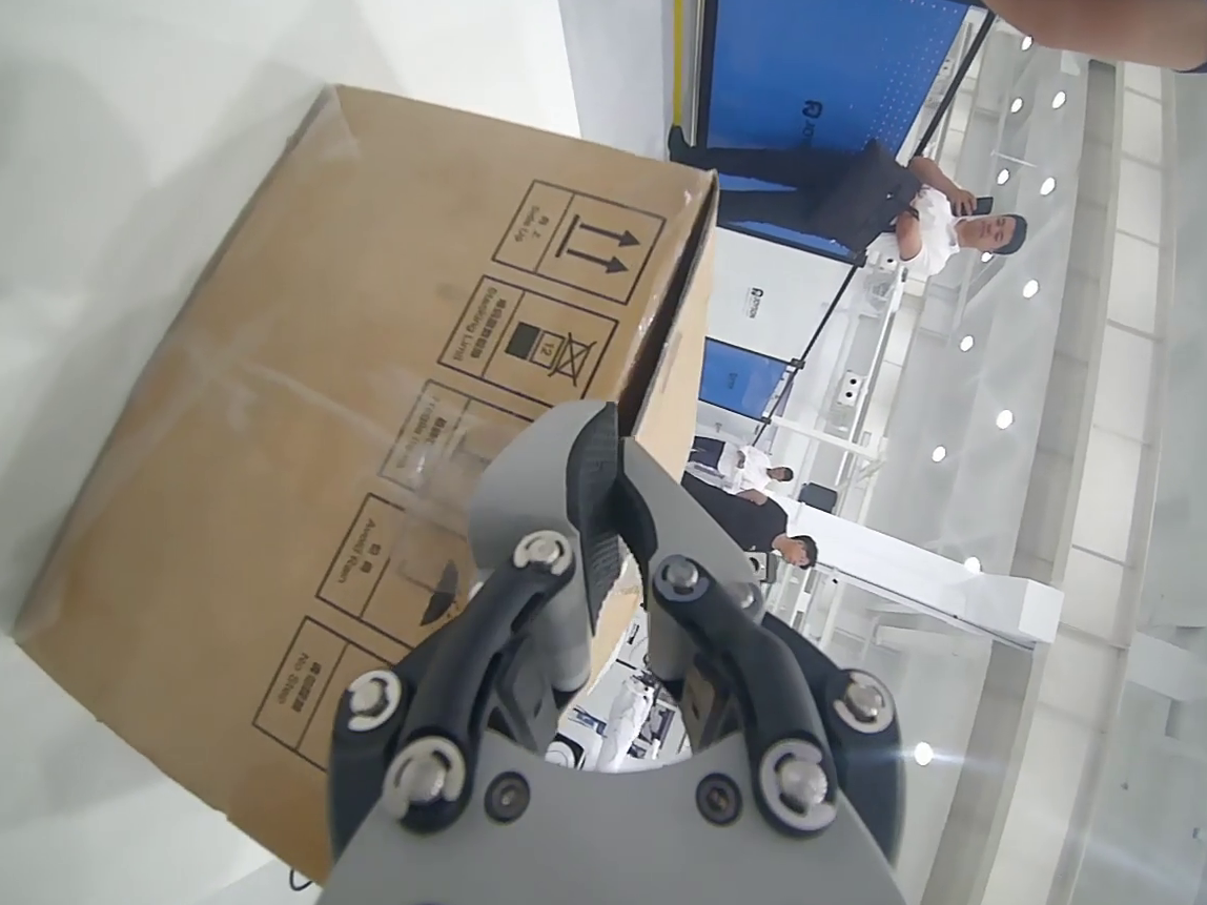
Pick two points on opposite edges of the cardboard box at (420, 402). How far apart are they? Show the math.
Actual size ≈ 23.1 cm
Edges: (171, 775), (593, 146)
Apparent size = √((593 - 171)² + (775 - 146)²) = 757 px
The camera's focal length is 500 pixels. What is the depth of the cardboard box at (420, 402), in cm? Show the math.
Depth = focal length × actual size / apparent size = 500 × 23.1 / 757 = 15.3 cm
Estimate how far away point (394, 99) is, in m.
0.186
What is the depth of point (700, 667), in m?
0.081
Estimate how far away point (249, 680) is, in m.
0.136
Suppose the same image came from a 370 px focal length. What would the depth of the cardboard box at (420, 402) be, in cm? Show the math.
Depth = focal length × actual size / apparent size = 370 × 23.1 / 757 = 11.3 cm
